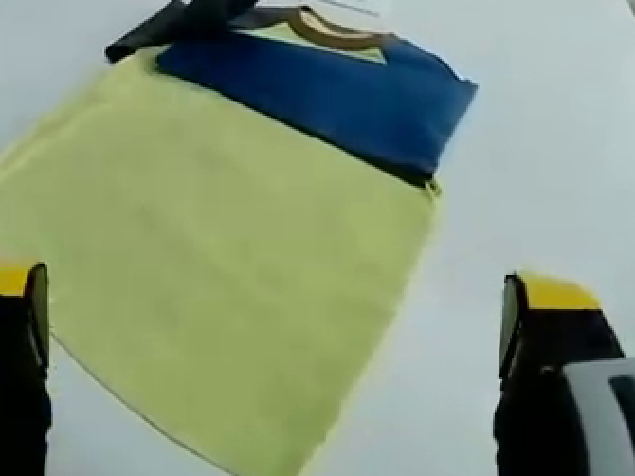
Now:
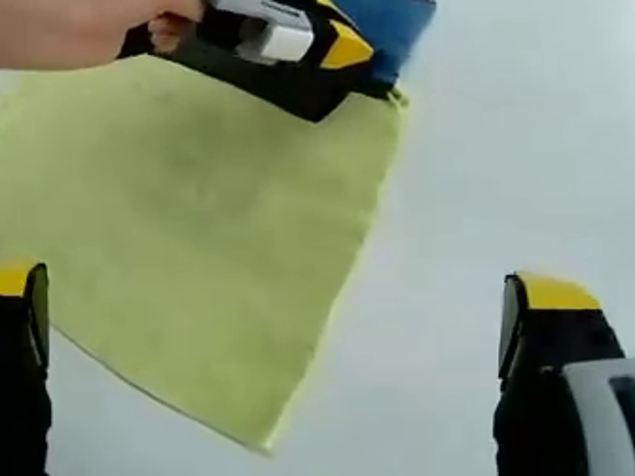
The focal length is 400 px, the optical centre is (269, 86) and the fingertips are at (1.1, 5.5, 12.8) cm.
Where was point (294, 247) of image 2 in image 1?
[324, 322]
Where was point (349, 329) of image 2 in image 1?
[367, 401]
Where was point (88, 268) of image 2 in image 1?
[120, 312]
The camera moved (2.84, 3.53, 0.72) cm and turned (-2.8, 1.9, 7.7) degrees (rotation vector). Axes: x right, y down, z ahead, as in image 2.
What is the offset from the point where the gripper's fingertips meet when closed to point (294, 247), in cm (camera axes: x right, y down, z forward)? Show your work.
Same point in image 1: (324, 322)
Lens distortion: too large to triangulate
Estimated depth ≈ 20.4 cm
Right of the camera ≈ 1.4 cm
Down from the camera ≈ 8.7 cm
Offset = (right, down, depth) − fingertips = (1.4, 8.7, 20.4) − (1.1, 5.5, 12.8) = (0.3, 3.2, 7.6) cm
Between the fingers? no
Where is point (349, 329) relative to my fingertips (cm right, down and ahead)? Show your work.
Same point in image 1: (367, 401)
Lens distortion: too large to triangulate
Estimated depth ≈ 16.6 cm
Right of the camera ≈ 3.9 cm
Down from the camera ≈ 11.8 cm
Offset = (right, down, depth) − fingertips = (3.9, 11.8, 16.6) − (1.1, 5.5, 12.8) = (2.8, 6.3, 3.8) cm
Between the fingers? no
